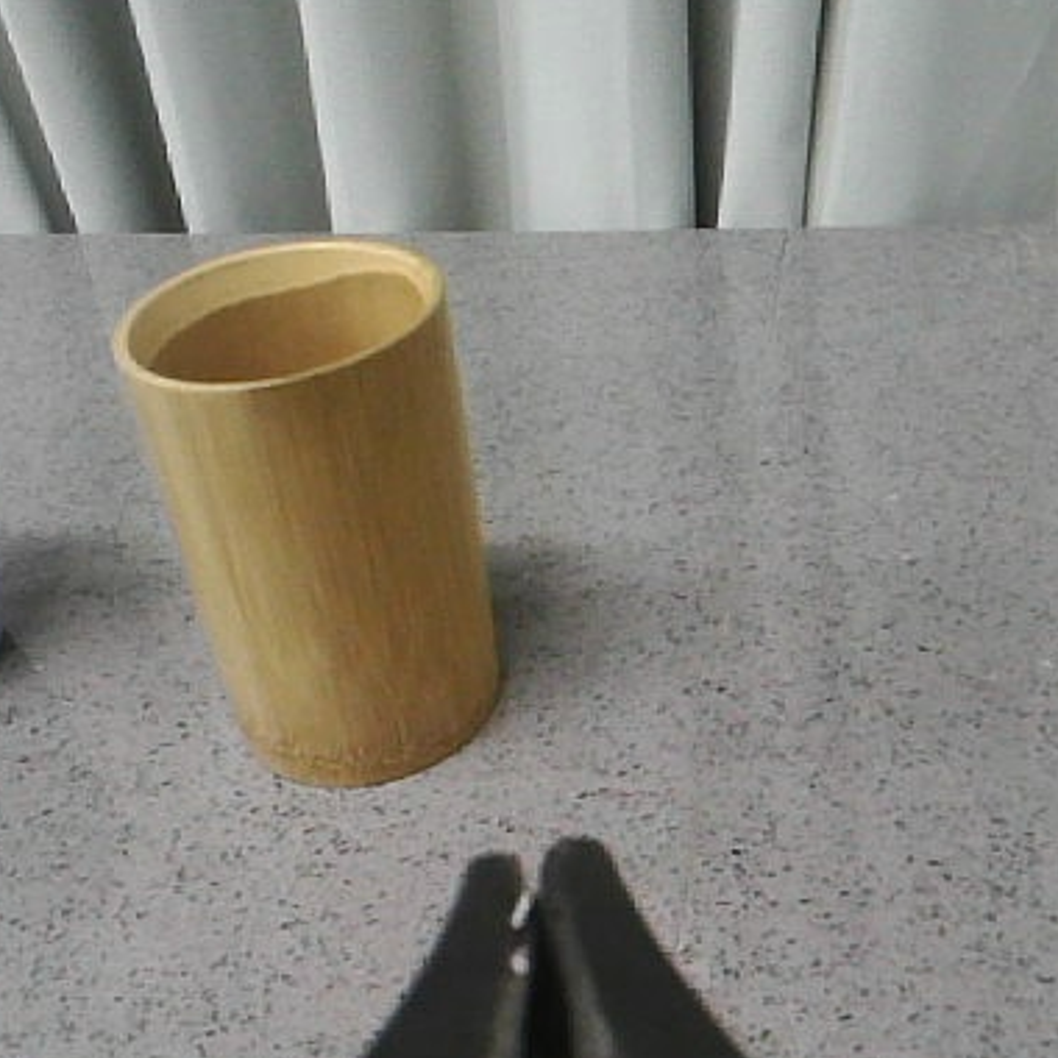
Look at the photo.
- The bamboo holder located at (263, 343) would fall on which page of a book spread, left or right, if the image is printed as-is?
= left
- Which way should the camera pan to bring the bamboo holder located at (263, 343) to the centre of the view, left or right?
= left
